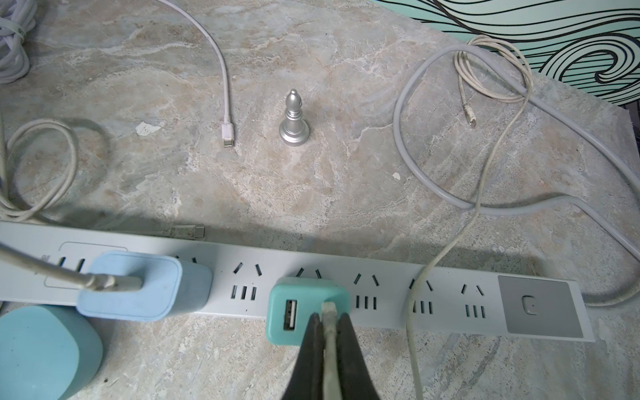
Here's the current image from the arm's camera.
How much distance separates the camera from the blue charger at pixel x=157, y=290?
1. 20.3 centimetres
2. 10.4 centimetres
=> 2
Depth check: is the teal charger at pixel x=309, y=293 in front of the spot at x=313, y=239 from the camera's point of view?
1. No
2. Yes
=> 2
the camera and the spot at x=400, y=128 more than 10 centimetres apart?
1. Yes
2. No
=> 1
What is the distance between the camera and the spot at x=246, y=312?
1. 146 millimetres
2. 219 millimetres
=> 1
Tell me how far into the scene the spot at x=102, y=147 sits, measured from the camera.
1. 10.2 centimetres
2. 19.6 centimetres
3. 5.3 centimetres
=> 2
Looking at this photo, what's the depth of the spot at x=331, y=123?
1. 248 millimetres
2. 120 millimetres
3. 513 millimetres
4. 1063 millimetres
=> 1
